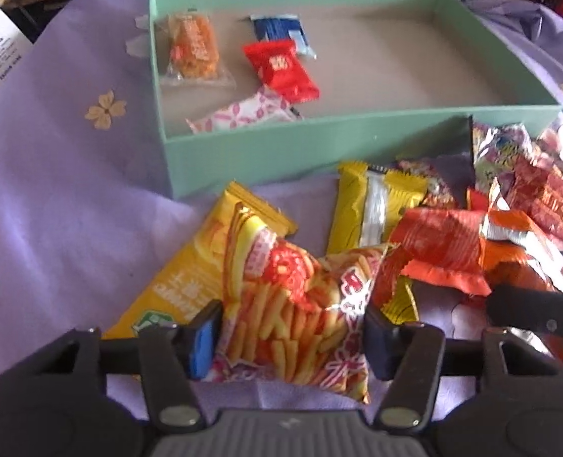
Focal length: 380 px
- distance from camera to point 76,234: 22.6cm.
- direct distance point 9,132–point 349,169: 29.4cm.
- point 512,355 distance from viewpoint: 7.9cm.
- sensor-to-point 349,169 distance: 26.2cm.
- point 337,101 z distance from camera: 32.1cm.
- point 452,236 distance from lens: 21.7cm.
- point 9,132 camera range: 26.2cm.
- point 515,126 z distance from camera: 29.2cm.
